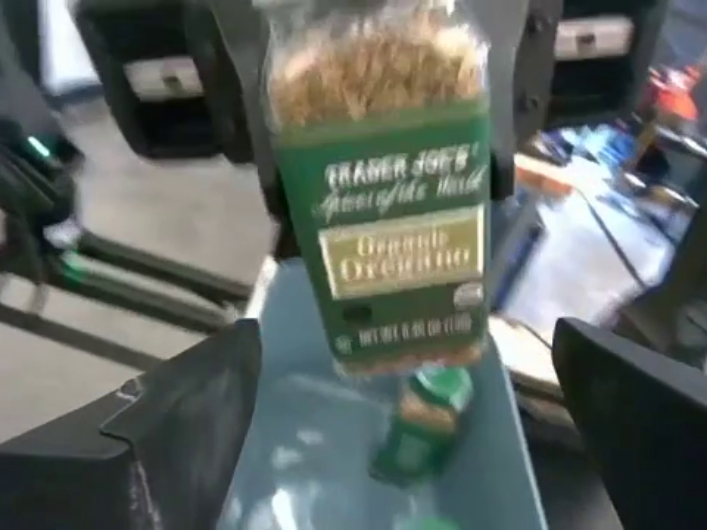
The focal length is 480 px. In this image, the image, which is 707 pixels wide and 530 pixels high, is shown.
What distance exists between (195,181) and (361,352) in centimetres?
256.7

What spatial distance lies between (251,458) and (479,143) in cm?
33.4

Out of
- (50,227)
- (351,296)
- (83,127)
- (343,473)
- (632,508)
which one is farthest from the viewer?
(83,127)

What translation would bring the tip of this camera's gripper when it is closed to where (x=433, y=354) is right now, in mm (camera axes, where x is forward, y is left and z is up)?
(9, -5, -4)

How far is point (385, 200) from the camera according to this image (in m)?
0.098

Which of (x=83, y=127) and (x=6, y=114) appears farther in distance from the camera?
(x=83, y=127)

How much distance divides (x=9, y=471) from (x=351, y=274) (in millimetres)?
71

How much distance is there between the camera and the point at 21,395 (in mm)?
1259

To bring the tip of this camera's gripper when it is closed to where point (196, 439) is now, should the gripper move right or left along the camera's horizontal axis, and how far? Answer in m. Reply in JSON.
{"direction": "left", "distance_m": 0.039}

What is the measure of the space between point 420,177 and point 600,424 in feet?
0.191

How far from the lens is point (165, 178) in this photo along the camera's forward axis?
244.3 cm

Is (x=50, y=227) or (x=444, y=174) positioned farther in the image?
(x=50, y=227)

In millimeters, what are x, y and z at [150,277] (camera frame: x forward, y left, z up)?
(488, 202, -12)

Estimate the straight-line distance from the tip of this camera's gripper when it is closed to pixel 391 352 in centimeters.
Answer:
1.0

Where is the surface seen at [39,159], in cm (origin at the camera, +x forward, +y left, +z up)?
(41.6, 26.8, 9.0)

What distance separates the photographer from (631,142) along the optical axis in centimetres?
356.9

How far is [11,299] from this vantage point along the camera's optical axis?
151.9cm

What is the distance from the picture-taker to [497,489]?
294 millimetres

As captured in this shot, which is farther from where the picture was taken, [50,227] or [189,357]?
[50,227]

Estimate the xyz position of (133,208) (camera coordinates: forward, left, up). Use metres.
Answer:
(2.138, 0.965, 0.250)

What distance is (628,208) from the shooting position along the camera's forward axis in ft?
12.855

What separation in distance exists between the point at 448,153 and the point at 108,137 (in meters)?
2.950

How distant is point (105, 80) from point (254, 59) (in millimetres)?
61

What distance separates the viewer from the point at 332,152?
9.2 centimetres

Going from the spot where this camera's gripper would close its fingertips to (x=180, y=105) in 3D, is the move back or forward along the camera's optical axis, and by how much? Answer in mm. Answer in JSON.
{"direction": "forward", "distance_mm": 64}

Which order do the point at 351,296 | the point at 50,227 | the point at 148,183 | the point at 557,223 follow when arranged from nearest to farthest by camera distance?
the point at 351,296 → the point at 50,227 → the point at 148,183 → the point at 557,223

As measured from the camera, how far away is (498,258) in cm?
150.0
